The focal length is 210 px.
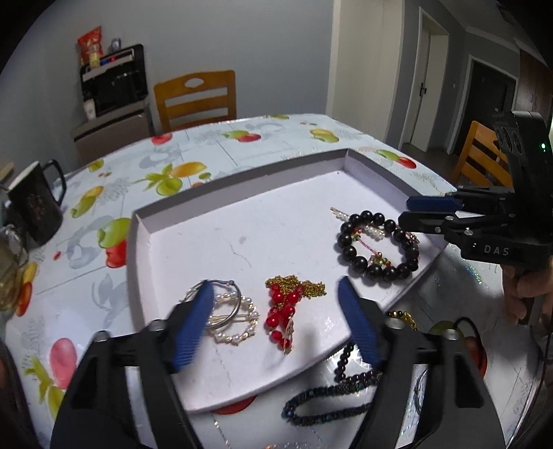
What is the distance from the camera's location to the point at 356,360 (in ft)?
0.406

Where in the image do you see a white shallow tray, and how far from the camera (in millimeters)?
(242, 221), 221 millimeters

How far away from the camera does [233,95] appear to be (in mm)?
925

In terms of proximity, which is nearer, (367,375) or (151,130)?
(367,375)

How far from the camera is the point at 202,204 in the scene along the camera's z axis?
0.221 metres

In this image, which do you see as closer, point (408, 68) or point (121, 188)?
point (121, 188)

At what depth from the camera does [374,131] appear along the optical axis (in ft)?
6.495

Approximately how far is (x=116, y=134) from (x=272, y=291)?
3.232ft

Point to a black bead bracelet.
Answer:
(378, 247)

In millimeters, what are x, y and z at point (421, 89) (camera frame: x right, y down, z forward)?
(2116, -2034, 2060)

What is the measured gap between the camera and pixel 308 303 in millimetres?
158

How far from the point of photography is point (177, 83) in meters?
0.768

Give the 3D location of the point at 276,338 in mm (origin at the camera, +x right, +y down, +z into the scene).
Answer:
(0, 75, 133)

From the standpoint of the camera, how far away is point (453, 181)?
0.867m

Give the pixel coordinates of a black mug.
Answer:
[34, 207]

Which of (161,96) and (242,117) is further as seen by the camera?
(242,117)

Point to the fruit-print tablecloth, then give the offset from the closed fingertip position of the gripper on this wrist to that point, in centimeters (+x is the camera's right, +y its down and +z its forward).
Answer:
(207, 148), offset (-13.1, -18.6, 23.7)

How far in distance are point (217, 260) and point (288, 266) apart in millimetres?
64

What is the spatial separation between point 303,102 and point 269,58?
431 mm

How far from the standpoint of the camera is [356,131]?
1.565 ft

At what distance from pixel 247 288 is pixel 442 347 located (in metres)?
0.142
